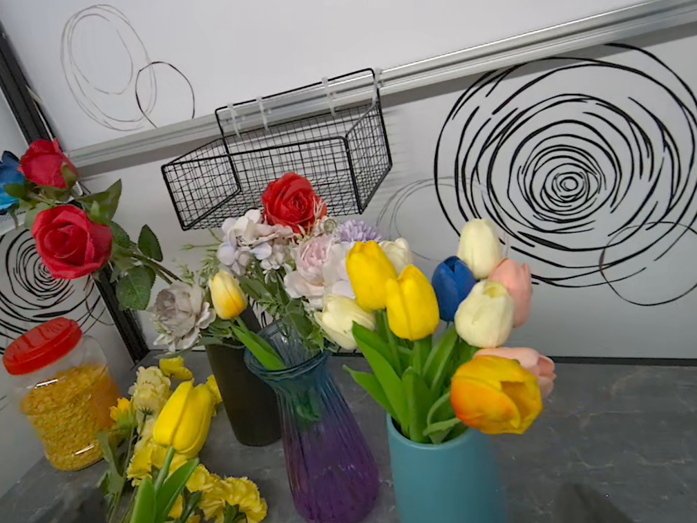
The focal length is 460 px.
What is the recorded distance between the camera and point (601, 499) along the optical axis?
0.089 metres

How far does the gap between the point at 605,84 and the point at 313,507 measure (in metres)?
0.571

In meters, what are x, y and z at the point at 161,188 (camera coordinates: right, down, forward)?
(-0.350, -0.128, 0.849)

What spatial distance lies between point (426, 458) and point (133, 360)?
2.932 ft

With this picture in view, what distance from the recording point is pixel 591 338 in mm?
698

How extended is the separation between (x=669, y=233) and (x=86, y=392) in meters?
0.853

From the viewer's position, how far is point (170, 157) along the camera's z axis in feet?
2.606

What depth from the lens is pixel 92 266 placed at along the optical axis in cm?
39.0

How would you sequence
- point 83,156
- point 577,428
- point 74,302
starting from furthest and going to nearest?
1. point 74,302
2. point 83,156
3. point 577,428

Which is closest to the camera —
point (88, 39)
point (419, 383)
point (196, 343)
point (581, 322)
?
point (419, 383)

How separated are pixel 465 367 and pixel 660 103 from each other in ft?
1.628

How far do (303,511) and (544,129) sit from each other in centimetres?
52.7

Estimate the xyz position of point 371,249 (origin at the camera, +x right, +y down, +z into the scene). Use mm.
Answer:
(15, -8, 317)

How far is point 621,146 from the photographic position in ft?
1.905

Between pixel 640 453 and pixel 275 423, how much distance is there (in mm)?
453

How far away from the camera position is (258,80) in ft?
2.267

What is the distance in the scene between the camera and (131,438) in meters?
0.691

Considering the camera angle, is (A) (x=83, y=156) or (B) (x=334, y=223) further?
(A) (x=83, y=156)

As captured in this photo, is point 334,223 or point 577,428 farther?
point 577,428

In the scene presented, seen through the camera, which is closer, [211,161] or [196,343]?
[196,343]

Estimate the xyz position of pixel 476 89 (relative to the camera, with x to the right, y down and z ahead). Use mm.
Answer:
(166, -210, 604)

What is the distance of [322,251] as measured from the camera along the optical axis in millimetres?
428

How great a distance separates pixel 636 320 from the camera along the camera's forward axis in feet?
2.184
